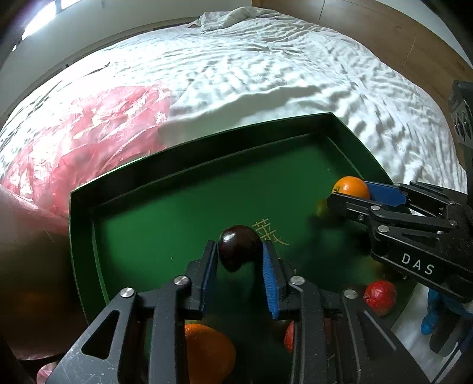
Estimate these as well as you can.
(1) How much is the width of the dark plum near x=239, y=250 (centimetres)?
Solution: I'd estimate 2.9cm.
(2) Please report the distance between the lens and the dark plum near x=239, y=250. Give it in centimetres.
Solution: Somewhere near 11.0cm.
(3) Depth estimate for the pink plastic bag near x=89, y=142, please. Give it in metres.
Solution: About 0.146m from the camera.
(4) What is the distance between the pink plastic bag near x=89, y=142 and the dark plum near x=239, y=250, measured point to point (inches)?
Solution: Around 7.8in.
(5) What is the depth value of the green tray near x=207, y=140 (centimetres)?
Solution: About 14.9cm from the camera.
